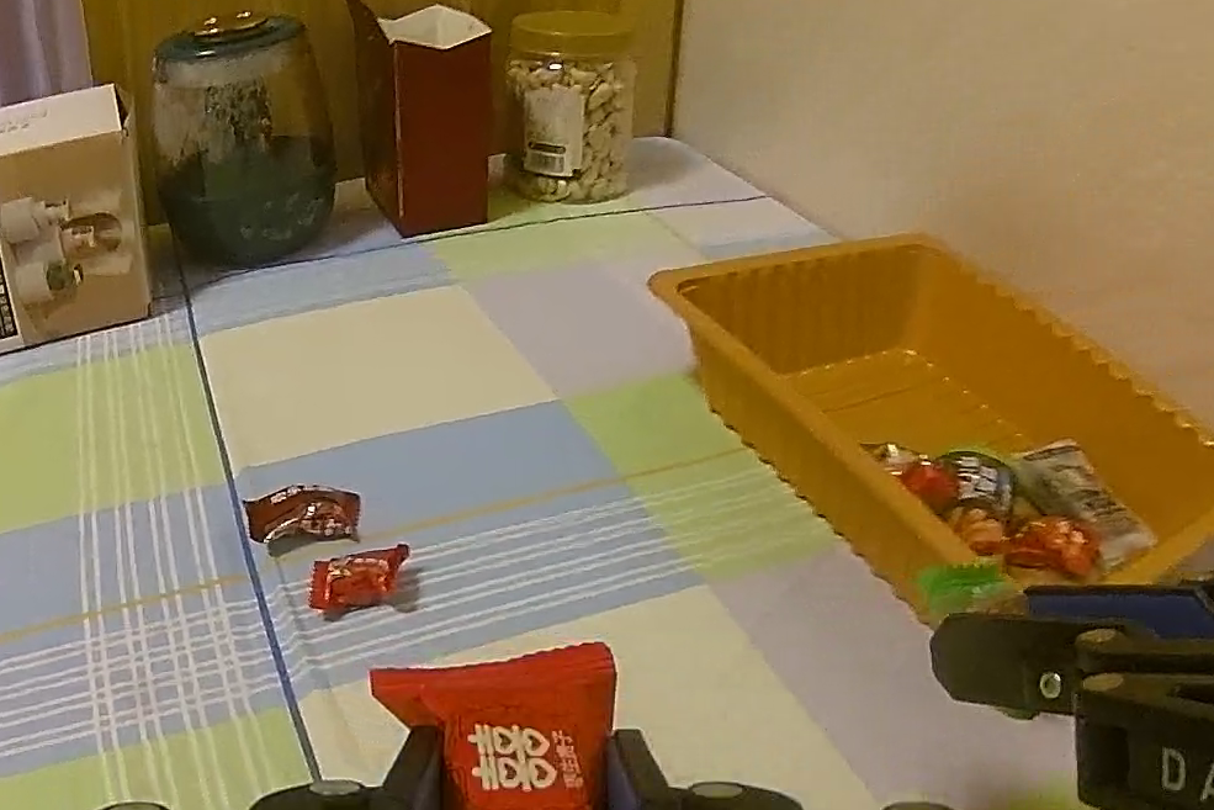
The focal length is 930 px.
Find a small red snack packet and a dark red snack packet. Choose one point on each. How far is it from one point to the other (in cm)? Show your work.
Small red snack packet: pixel (366, 576), depth ≈ 36.4 cm
Dark red snack packet: pixel (297, 509), depth ≈ 39.5 cm
Gap across the image ≈ 4.5 cm
Depth gap = 39.5 − 36.4 = 3.1 cm
Straight-line distance = √(gap across the image² + depth gap²) = √(4.5² + 3.1²) = 5.5 cm
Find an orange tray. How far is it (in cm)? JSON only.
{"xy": [825, 354], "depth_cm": 50.5}
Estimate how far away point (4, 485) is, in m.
0.427
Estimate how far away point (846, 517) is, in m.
0.386
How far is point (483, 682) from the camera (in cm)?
15.4
